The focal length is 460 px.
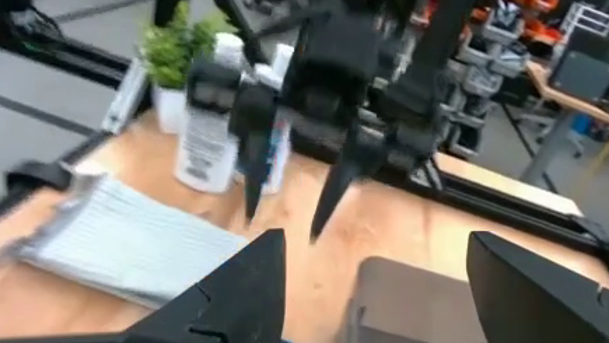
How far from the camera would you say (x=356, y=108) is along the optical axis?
314 millimetres

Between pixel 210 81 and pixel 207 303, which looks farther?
pixel 210 81

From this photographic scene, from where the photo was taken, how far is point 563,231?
67.4 centimetres

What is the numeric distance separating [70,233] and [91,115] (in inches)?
74.95

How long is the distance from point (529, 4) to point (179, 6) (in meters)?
1.863

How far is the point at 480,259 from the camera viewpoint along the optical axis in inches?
3.79

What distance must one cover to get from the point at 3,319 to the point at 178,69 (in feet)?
1.065

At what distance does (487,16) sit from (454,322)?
1891mm

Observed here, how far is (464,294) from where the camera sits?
15.96 inches

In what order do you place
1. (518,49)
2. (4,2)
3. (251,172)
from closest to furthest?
(251,172) < (4,2) < (518,49)

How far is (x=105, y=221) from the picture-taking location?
432 millimetres

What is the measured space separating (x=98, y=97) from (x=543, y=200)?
211.3 cm

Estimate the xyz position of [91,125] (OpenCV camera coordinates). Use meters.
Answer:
(-0.930, -0.203, 2.065)

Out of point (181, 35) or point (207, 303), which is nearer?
point (207, 303)

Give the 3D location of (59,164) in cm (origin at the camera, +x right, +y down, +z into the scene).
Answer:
(-25.9, -0.7, 50.1)

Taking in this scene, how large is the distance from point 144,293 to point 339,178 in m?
0.200

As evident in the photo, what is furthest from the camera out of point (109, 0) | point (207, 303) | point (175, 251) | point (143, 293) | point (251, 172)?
point (109, 0)

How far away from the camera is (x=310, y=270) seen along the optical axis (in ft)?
1.575

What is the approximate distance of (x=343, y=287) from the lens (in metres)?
0.471

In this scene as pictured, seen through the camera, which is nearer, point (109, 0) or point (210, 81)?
point (210, 81)

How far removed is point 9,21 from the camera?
669 millimetres

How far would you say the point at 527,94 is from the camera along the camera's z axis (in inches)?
159.65

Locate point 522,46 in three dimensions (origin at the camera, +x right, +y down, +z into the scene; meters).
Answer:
(1.032, -0.589, 2.060)
